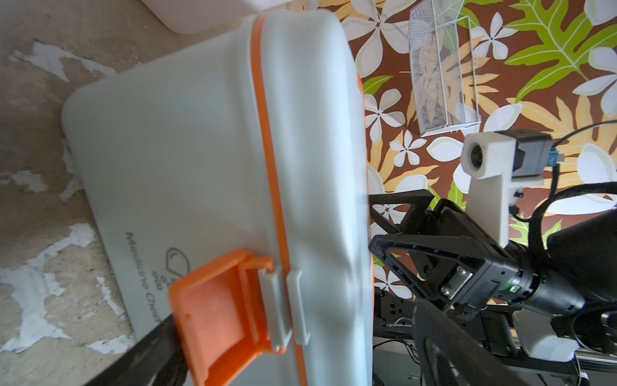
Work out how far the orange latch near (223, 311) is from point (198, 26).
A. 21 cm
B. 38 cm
A

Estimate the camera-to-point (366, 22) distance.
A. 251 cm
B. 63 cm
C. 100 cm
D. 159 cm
B

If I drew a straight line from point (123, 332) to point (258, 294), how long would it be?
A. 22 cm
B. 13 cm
B

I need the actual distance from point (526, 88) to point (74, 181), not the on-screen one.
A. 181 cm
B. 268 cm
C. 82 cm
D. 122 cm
C

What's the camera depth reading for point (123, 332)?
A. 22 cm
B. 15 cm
B

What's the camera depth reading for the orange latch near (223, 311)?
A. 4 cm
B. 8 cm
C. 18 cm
B

